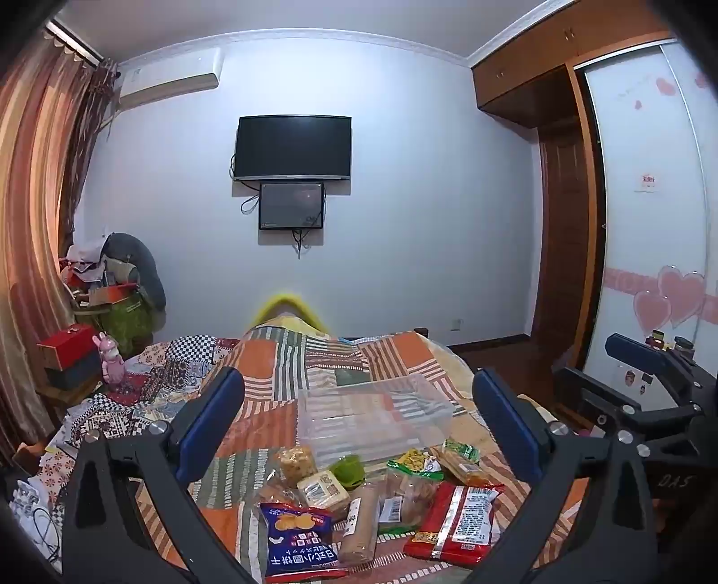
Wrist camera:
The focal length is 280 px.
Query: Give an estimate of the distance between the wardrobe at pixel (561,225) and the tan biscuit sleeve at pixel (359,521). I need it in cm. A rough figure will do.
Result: 244
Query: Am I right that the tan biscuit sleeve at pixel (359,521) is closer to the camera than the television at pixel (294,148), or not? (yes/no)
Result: yes
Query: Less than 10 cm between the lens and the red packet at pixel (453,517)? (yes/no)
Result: no
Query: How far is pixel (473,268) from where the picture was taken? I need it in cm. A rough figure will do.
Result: 203
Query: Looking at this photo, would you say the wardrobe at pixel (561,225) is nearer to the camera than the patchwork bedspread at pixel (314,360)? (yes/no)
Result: no
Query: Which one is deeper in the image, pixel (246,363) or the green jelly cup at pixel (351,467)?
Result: pixel (246,363)
